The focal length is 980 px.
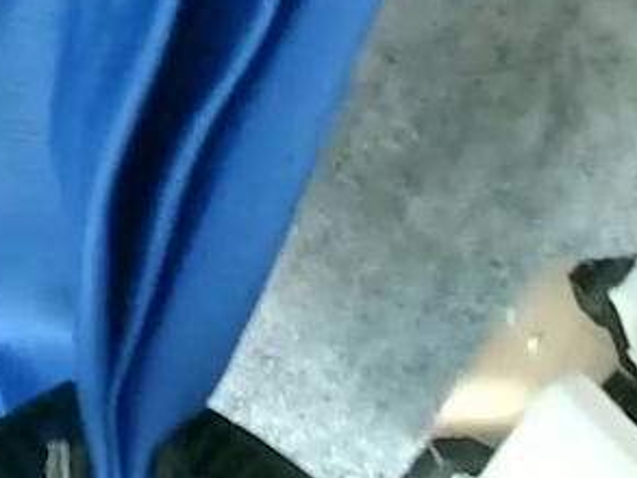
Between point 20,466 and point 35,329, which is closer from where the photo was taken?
point 20,466

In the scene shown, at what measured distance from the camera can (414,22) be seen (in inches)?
6.31

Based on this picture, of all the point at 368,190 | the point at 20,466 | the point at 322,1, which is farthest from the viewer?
the point at 368,190

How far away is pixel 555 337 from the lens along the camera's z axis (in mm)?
200

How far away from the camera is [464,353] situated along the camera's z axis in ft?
0.616

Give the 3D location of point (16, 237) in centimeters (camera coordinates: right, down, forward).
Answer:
(-4.5, 0.0, 14.2)

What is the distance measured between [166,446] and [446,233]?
7.2 centimetres

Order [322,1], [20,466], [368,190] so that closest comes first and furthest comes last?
[20,466], [322,1], [368,190]

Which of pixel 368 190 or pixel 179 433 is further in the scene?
pixel 368 190

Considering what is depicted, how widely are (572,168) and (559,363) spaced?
0.044 meters

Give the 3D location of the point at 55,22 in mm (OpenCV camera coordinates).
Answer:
(-36, -30, 133)

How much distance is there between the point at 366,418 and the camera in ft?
0.616

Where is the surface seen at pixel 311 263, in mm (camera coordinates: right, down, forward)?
(-1, 4, 174)

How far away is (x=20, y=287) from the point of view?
0.144 meters

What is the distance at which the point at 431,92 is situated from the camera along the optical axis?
166mm

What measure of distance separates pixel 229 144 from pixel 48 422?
0.043m

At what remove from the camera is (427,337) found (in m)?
0.185

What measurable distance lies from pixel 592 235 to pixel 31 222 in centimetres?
10.0

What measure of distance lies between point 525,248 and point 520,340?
0.024m

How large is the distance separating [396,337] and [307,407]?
0.021 metres

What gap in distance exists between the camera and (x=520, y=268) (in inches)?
7.24

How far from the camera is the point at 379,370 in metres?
0.185

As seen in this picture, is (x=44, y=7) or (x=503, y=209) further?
(x=503, y=209)
